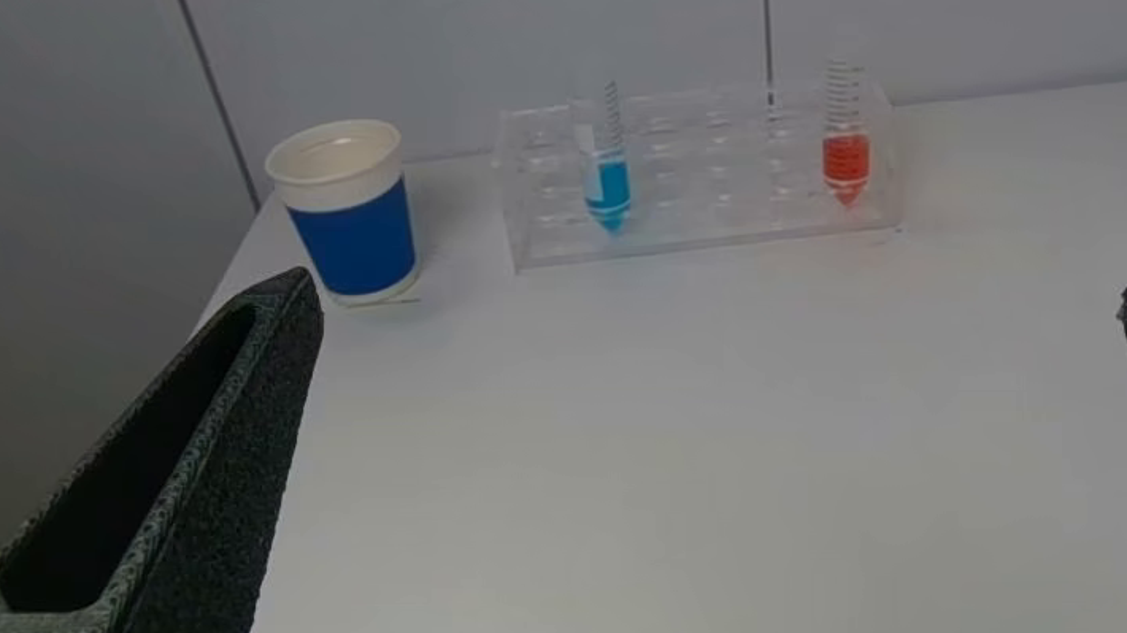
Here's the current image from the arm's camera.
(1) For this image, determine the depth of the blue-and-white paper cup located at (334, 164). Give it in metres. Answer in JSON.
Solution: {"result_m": 0.627}
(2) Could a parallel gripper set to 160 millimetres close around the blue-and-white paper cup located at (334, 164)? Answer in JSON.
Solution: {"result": true}
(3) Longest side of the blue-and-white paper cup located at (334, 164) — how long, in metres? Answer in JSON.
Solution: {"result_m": 0.110}
